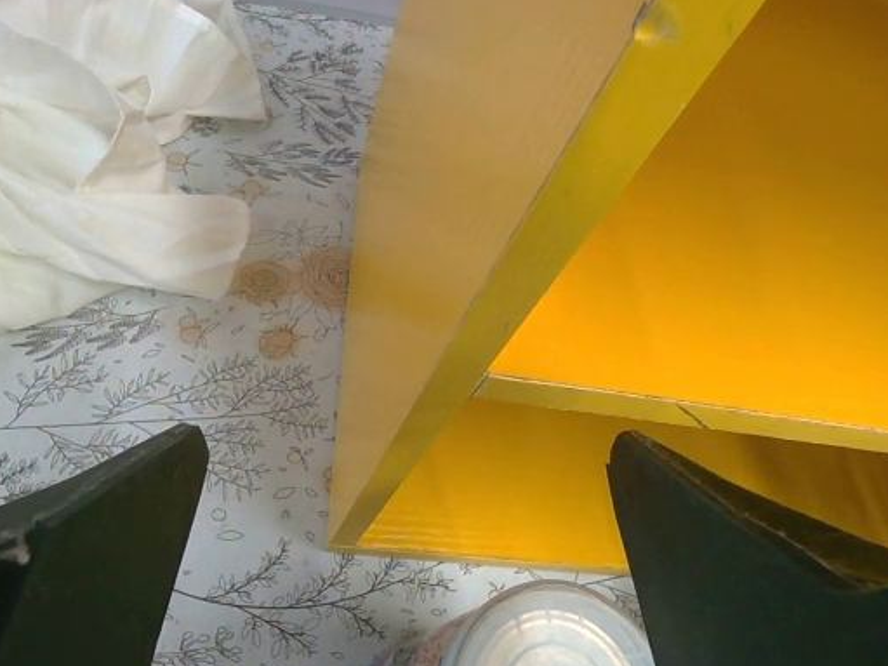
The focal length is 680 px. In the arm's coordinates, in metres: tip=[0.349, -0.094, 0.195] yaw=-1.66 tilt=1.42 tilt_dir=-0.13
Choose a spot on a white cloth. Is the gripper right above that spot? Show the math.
White cloth: pixel (32, 66)
Going straight down, the gripper lands at: (300, 606)
Gap right in the picture ≈ -0.154 m
Gap up in the picture ≈ 0.218 m
Picture right, in the arm's axes = (cos(yaw), sin(yaw)) = (cos(-1.66), sin(-1.66)) = (-0.089, -0.996)
Picture up, in the arm's axes = (-sin(yaw), cos(yaw)) = (0.996, -0.089)
Move = gap right × picture right + gap up × picture up = -0.154 × (-0.089, -0.996) + 0.218 × (0.996, -0.089) = (0.231, 0.134) m
New position = tip + move = (0.349, -0.094) + (0.231, 0.134) = (0.580, 0.040) m
Length of the move = √(0.231² + 0.134²) = 0.267 m
Lined up (within 0.02 m)? 0.267 ≥ 0.02, so no
